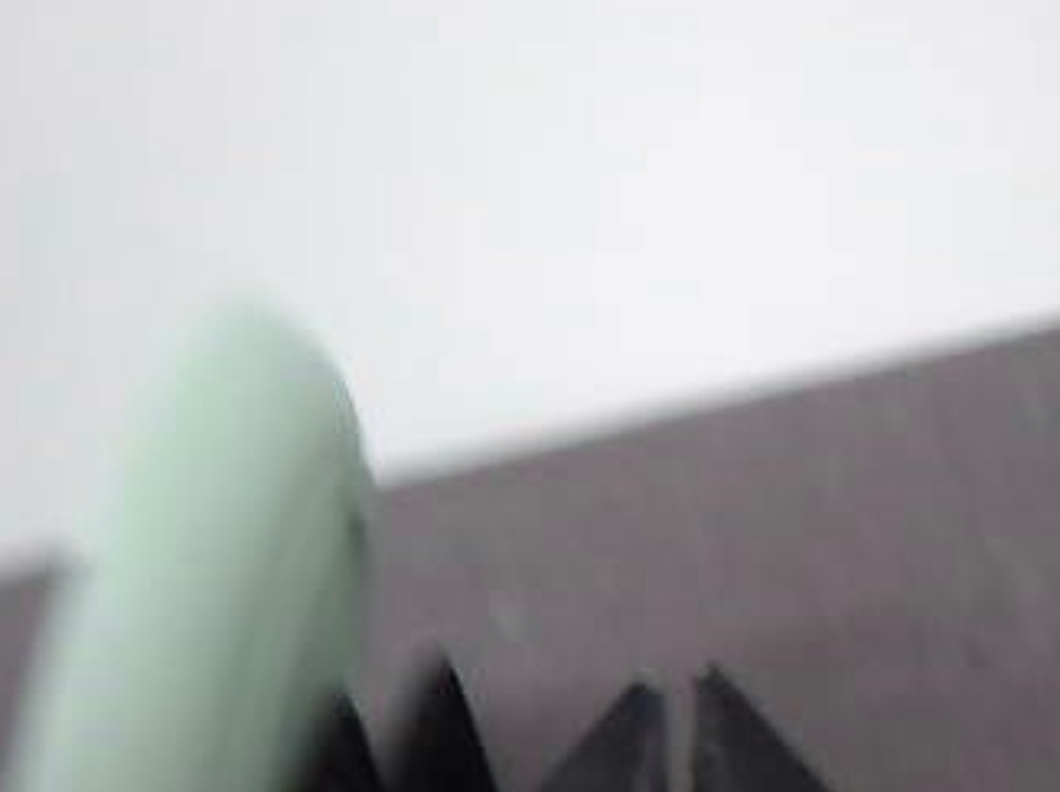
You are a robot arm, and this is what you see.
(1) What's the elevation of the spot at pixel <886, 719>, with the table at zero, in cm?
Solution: 0.0
